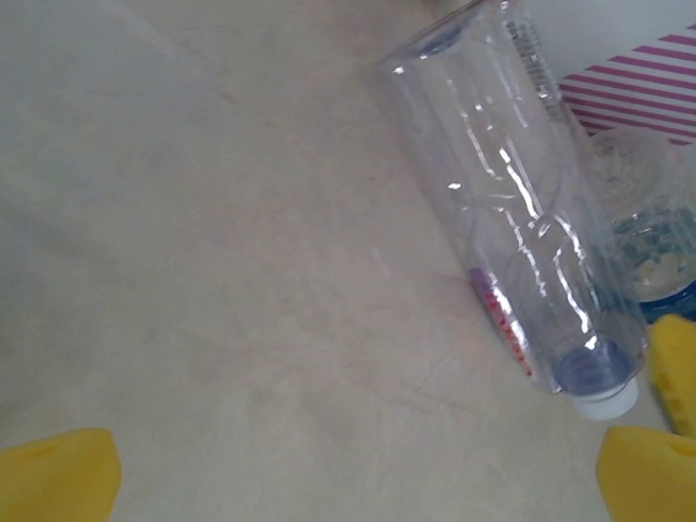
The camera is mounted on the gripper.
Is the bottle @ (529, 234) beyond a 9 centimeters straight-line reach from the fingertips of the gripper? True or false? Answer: true
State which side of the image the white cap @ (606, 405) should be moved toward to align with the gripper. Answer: left
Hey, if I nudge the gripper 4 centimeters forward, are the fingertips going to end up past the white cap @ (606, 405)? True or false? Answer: false
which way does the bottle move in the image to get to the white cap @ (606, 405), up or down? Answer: down
